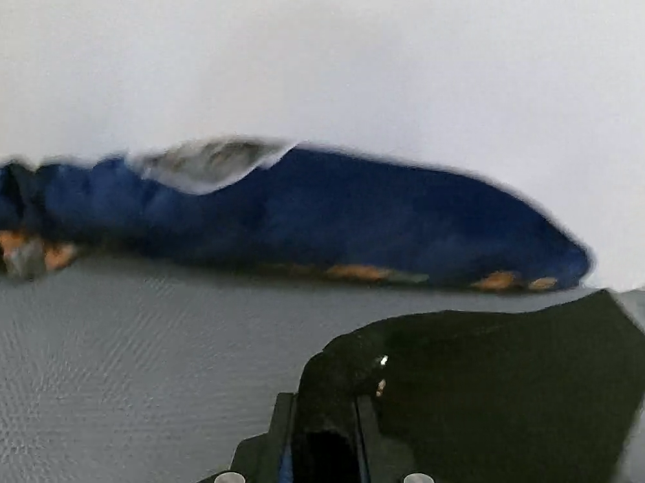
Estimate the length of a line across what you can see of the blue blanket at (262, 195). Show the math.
Real size ≈ 11.1 cm
Edge pixels: (260, 265), (264, 141)
Size in the image = sqrt((264 - 260)^2 + (265 - 141)^2) = 124 px
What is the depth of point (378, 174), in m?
0.361
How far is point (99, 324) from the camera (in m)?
0.275
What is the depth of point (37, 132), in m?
0.323
